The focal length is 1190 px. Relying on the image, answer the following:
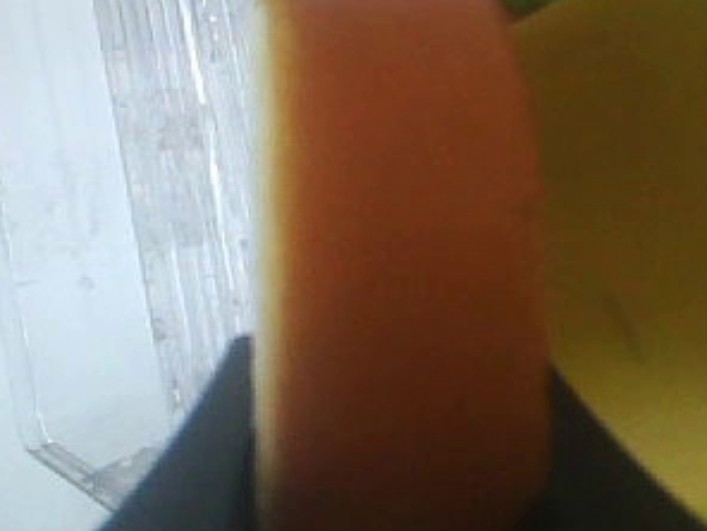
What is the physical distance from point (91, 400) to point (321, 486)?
1.183 feet

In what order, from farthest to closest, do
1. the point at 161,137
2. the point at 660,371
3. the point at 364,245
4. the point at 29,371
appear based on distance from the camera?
the point at 29,371 → the point at 161,137 → the point at 660,371 → the point at 364,245

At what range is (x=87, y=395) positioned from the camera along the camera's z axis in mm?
425

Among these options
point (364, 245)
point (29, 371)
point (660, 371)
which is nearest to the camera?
point (364, 245)

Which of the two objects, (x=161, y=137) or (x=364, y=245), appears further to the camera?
(x=161, y=137)

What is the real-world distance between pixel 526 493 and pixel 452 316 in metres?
0.02

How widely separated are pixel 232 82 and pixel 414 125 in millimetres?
262

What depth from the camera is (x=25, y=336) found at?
41.0 cm

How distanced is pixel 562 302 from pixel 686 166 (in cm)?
3.7

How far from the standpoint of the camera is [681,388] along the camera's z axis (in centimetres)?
17.9

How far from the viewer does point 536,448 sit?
81mm

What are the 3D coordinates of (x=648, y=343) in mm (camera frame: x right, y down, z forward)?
(44, 11, 181)

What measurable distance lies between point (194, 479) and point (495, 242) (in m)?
0.03

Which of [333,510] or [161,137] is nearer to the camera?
[333,510]

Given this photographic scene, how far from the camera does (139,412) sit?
0.43 m

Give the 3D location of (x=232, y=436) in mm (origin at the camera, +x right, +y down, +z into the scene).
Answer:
(-9, 13, 97)

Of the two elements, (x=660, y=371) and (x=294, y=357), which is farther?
(x=660, y=371)

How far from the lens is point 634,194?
0.17m

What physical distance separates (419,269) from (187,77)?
0.29 meters

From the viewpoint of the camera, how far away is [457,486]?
0.08 meters

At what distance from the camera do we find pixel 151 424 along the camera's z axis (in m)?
0.41

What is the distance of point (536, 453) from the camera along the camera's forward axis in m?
0.08

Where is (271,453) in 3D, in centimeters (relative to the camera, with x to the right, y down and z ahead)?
(-0.5, 1.2, 7.9)
